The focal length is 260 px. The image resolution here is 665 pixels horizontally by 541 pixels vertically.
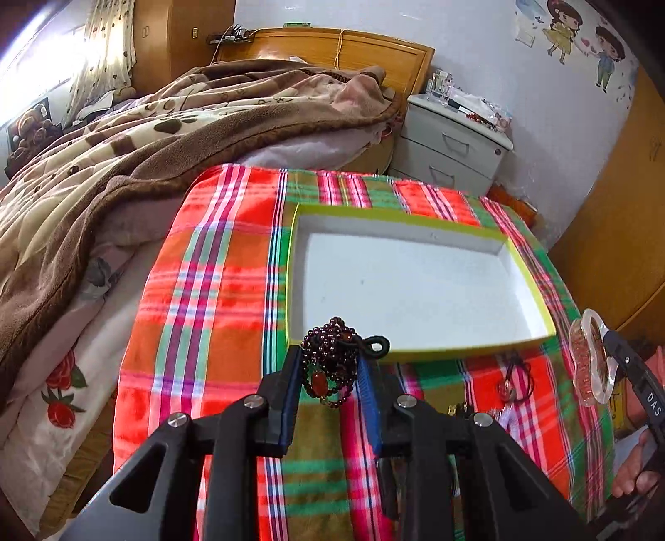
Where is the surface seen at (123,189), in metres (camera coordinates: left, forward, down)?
(0.287, 0.253, -0.135)

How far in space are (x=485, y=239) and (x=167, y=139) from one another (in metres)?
0.60

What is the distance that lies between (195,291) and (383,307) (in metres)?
0.16

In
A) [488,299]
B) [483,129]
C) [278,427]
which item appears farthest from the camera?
[483,129]

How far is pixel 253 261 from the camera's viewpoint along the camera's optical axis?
9.00 inches

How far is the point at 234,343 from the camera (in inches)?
7.02

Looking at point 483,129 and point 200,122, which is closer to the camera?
point 200,122

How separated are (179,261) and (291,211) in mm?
133

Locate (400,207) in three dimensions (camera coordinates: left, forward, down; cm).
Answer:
(-9.3, 31.2, -10.3)

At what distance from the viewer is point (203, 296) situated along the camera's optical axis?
19.8cm

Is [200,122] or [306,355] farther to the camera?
[200,122]

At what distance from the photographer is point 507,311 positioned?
0.782 ft

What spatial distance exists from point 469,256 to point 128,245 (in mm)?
487

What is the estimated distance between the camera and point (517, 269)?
0.849ft

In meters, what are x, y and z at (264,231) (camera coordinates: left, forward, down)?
(0.067, 0.253, -0.056)

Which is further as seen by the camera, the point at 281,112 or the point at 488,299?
the point at 281,112

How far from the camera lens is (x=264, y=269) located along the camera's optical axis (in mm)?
225

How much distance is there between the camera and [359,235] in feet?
0.88

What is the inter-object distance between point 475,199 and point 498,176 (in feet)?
2.66

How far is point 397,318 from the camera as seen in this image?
0.21 m

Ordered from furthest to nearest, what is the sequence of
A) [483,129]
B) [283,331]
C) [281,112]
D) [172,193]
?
[483,129] > [281,112] > [172,193] > [283,331]

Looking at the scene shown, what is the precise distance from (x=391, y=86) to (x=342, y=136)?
28.62 inches

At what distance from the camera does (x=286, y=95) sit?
0.76 meters
